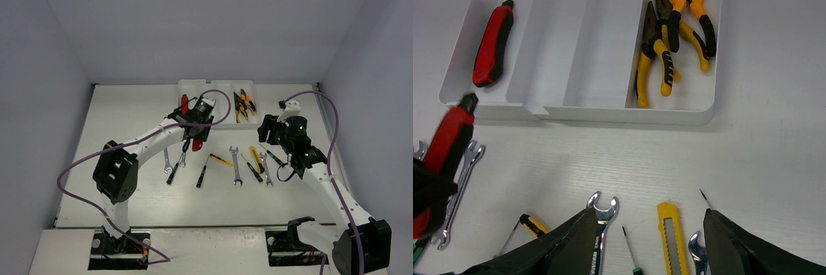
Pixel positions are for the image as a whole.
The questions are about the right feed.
To line the gripper up with the matching red cutter at <494, 43>, it needs to move 22.7 cm left.
Looking down the gripper's axis, the fingertips are behind the matching red cutter at <494, 43> by 33.6 cm.
